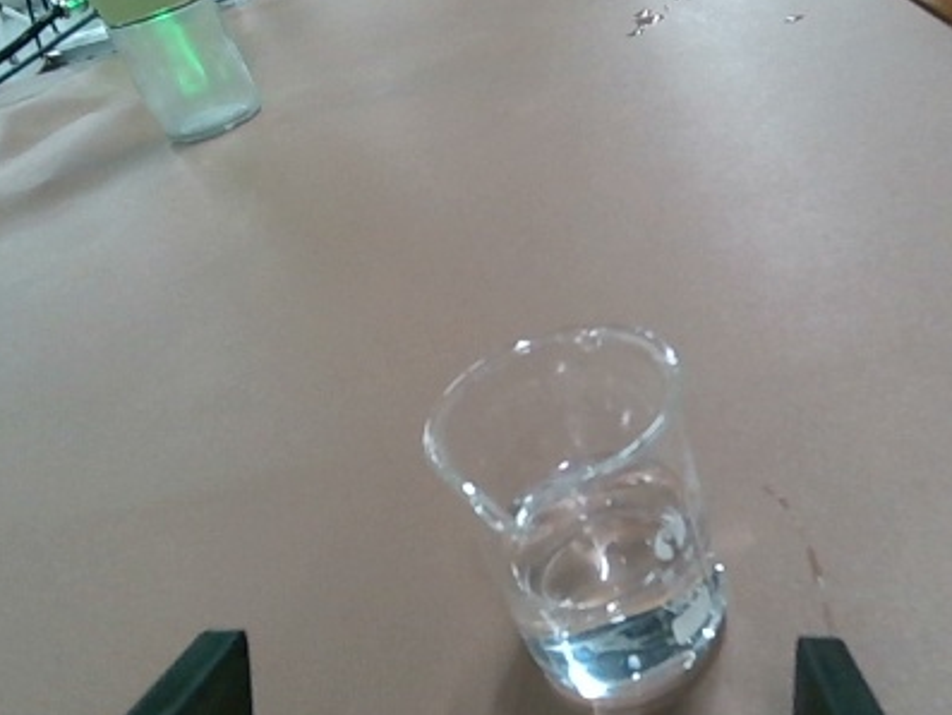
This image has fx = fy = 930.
* **Gripper-view vertical move to the cup at [557, 435]:** up
* **fingertip plane to the cup at [557, 435]:** 9 cm
